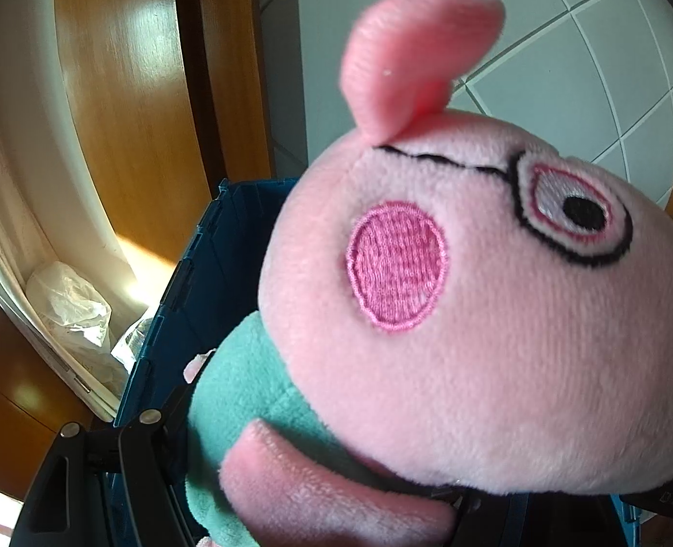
- greater camera distance (the spot at pixel (120, 214), the spot at pixel (170, 116)): the spot at pixel (120, 214)
- greater camera distance (the spot at pixel (124, 184), the spot at pixel (285, 161)): the spot at pixel (285, 161)
- greater camera distance (the spot at pixel (117, 399), the spot at pixel (218, 60)): the spot at pixel (117, 399)
- range to the spot at pixel (172, 187): 53 centimetres
- distance the spot at pixel (172, 187) to the spot at pixel (117, 399): 109 centimetres
